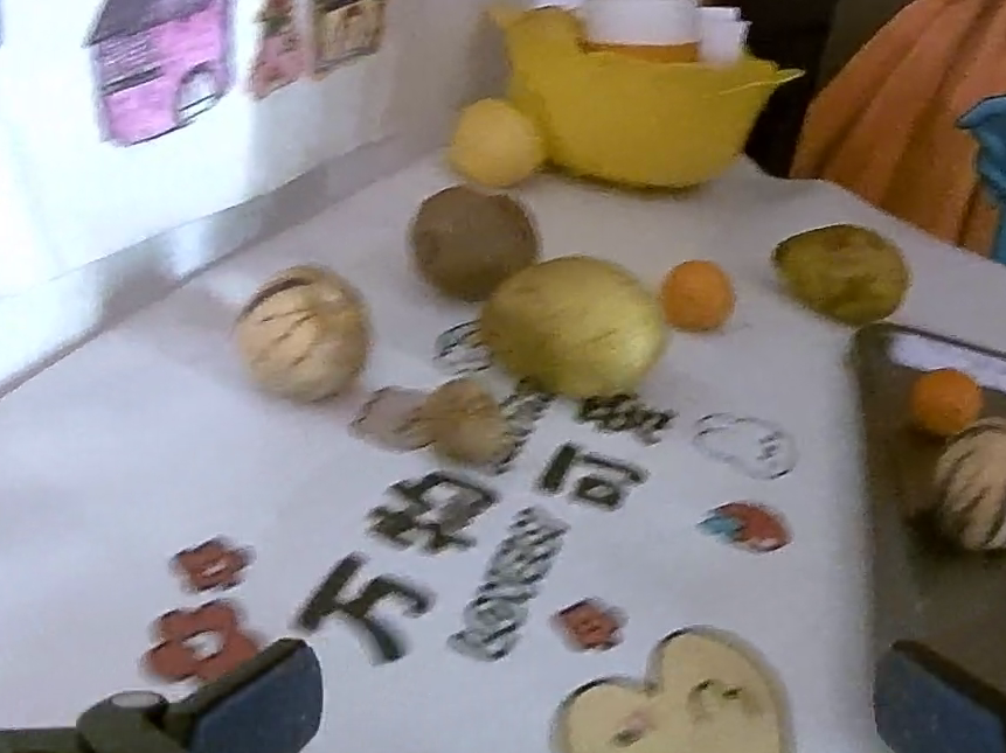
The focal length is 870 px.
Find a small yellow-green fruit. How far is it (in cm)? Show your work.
Location: (846, 273)
Edges: (784, 241), (902, 300)
Size in pixels = √((902 - 784)² + (300 - 241)²) = 132 px
Physical size ≈ 7.2 cm
Depth = focal length × physical size / size in pixels = 870 × 7.2 / 132 = 47.5 cm
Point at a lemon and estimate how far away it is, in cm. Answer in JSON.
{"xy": [495, 147], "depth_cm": 51.1}
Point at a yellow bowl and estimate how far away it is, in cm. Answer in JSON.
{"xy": [612, 116], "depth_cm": 52.2}
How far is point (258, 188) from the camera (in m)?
0.367
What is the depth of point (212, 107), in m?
0.317
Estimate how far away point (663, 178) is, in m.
0.564
